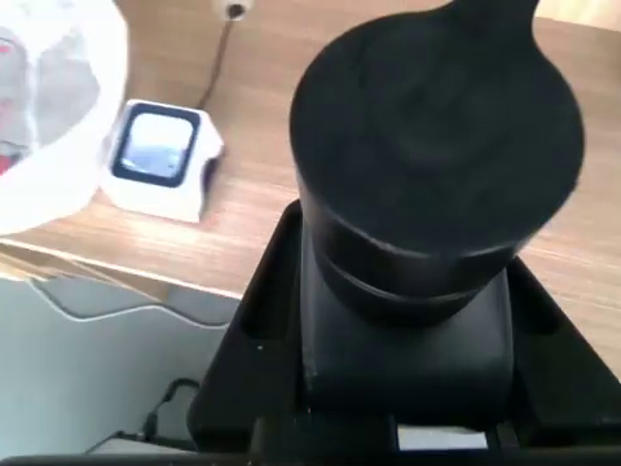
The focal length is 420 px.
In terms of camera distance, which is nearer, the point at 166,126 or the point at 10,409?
the point at 166,126

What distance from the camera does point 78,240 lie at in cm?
50.5

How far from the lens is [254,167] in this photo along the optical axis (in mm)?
521

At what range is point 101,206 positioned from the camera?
1.689 ft

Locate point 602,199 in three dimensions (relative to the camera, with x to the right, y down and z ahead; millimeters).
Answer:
(358, -41, 482)

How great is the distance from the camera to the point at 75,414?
3.695 ft

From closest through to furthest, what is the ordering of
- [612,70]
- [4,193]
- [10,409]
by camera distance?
[4,193] → [612,70] → [10,409]

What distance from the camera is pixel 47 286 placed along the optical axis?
3.994 ft

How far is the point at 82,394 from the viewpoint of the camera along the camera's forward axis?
1138 millimetres

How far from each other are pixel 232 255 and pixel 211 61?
27.4 centimetres

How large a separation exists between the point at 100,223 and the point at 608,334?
591 mm

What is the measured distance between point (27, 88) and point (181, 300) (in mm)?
720

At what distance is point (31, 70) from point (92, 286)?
762mm

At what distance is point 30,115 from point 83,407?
0.863 metres

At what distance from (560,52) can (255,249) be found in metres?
0.498

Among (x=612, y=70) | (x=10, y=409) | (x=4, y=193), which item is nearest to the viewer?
(x=4, y=193)

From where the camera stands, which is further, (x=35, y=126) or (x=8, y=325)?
(x=8, y=325)

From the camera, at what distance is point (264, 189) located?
1.676ft

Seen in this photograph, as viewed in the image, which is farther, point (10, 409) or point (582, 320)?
point (10, 409)

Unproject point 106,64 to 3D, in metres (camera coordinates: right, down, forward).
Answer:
(-0.218, -0.182, 0.466)

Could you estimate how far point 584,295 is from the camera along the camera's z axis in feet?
1.469

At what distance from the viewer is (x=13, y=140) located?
0.546 m

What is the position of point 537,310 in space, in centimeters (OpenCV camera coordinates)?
(4.9, 1.7, 8.6)
